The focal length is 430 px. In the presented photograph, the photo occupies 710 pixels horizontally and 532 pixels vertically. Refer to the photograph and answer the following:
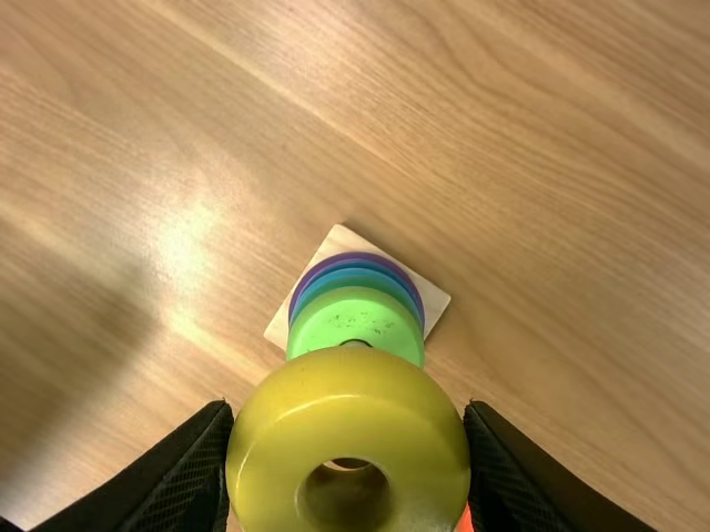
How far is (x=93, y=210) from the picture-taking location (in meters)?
0.28

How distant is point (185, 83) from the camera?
0.27 meters

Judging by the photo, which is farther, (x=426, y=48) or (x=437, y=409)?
(x=426, y=48)

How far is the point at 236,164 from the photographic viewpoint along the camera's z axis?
275 millimetres

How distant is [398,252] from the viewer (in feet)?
0.91

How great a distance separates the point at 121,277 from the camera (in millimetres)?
280

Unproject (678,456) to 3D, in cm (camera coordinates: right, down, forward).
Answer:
(22.0, 12.6, 28.4)

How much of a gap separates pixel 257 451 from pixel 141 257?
233mm

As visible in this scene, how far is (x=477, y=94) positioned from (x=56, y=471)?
374 millimetres

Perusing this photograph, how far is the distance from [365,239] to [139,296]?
0.499 feet

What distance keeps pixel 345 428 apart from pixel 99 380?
0.27 metres

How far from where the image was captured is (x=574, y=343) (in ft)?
0.92

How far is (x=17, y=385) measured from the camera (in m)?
0.28

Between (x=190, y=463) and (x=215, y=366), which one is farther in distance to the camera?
(x=215, y=366)

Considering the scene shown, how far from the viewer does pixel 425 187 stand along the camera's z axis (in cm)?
27.5

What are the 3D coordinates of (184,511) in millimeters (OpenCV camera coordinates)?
(-28, 42, 73)
